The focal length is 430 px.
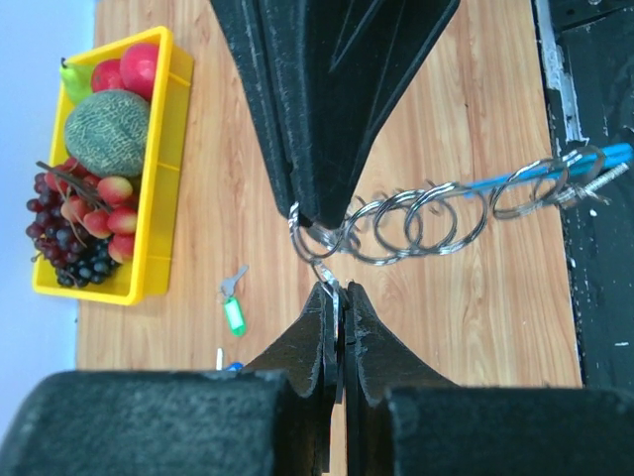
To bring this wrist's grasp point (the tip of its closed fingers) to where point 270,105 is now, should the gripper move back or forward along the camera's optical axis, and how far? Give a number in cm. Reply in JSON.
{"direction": "back", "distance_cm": 4.6}

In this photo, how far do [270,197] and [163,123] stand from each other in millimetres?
191

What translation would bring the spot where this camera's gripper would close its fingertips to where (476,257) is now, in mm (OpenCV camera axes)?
(139, -1, 236)

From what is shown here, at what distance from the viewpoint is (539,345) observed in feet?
1.142

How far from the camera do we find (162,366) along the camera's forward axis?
0.589 metres

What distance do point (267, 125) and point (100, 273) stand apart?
61.2 centimetres

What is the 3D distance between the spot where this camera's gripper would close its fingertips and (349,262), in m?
0.309

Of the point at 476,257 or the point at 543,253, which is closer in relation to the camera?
the point at 543,253

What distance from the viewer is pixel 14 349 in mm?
654

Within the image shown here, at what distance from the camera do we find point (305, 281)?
19.01 inches

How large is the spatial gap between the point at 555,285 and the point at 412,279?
0.127 meters

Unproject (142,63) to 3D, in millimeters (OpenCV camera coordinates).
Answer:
(-233, -232, 587)

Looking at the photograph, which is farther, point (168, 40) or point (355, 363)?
point (168, 40)

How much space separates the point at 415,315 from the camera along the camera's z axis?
0.409 meters

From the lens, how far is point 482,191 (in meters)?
0.387

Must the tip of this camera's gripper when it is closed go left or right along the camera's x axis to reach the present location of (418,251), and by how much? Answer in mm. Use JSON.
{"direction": "right", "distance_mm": 89}

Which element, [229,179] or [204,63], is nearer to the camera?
[229,179]

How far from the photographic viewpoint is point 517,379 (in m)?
0.354

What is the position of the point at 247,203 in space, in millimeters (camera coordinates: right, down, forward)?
(-87, -43, 545)

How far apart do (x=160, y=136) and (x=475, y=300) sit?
1.462 ft

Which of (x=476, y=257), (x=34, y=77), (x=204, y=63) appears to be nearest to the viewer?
(x=476, y=257)

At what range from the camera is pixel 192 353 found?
1.841ft

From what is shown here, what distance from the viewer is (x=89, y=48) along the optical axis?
2.670 feet

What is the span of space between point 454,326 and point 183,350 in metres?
0.358

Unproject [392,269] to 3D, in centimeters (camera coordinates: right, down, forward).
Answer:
(7.7, 3.2, 42.8)

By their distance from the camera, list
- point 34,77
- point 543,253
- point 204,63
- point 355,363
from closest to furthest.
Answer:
1. point 355,363
2. point 543,253
3. point 204,63
4. point 34,77

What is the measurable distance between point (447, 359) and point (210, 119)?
0.439 m
